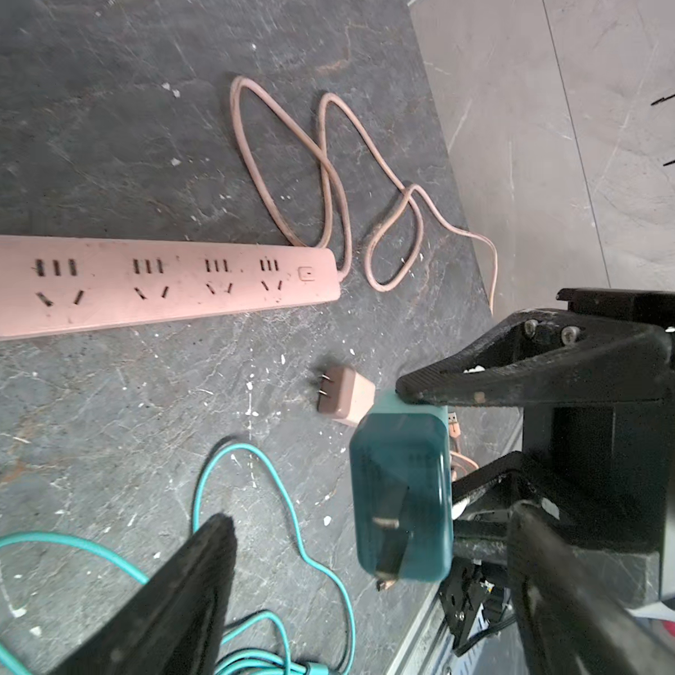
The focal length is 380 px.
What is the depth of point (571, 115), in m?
0.578
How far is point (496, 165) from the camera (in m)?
0.658
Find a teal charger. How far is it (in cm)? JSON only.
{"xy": [399, 446], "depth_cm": 9.9}
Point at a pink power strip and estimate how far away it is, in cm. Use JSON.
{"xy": [47, 284], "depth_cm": 18.2}
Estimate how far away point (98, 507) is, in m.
0.205
